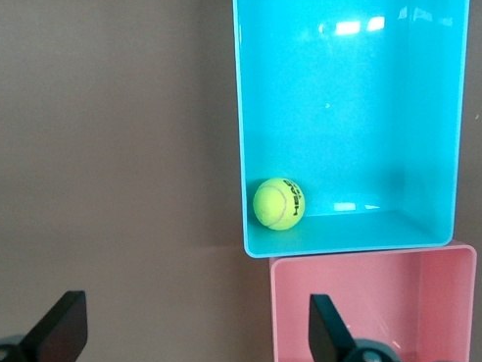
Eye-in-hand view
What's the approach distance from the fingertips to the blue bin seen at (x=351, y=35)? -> 0.342 m
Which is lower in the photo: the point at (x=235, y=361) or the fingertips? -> the point at (x=235, y=361)
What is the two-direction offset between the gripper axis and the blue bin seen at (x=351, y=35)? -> 0.175 m right, 0.186 m up
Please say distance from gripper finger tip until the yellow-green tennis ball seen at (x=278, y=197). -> 0.310 m
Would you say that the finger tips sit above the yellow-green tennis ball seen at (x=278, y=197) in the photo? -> no
